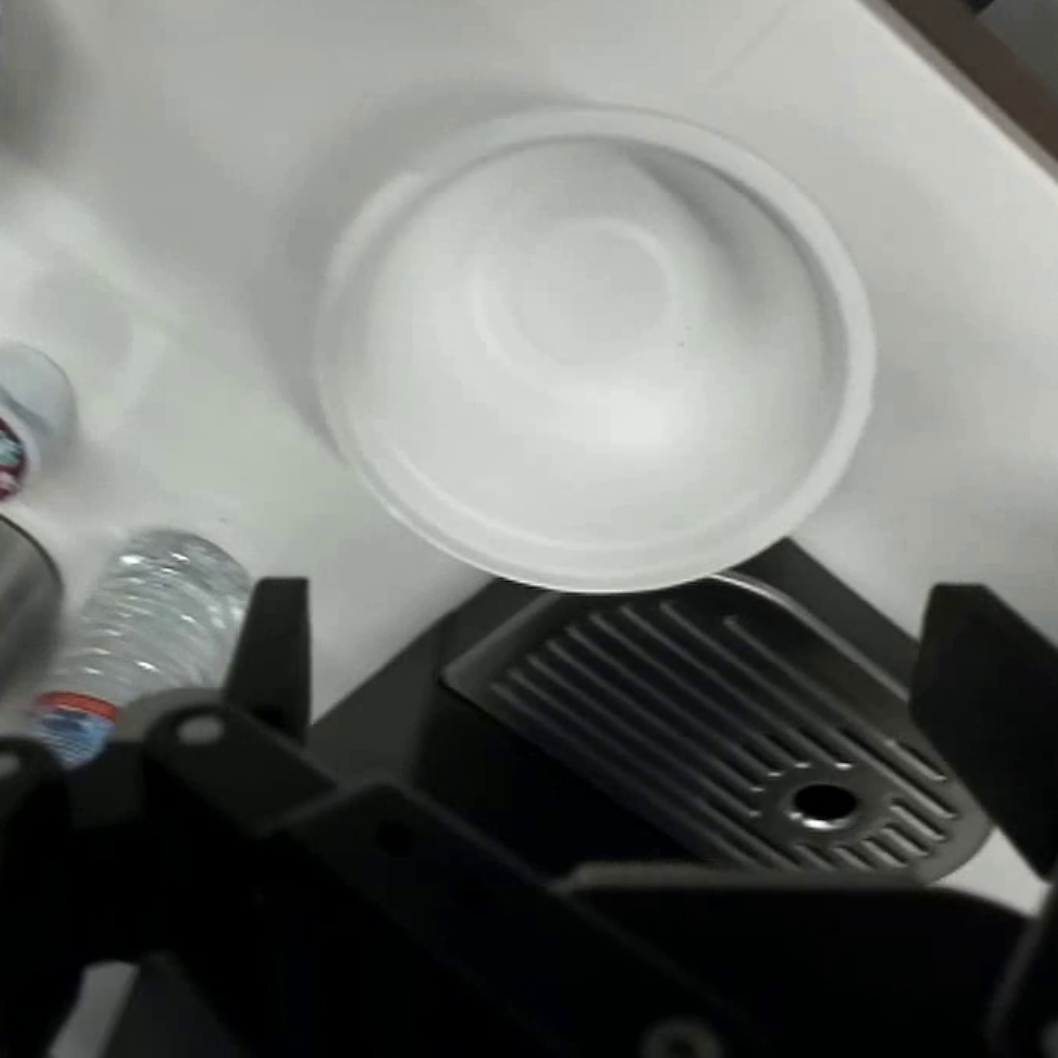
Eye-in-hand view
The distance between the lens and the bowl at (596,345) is 36.7 cm.
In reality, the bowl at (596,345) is 15.1 cm wide.
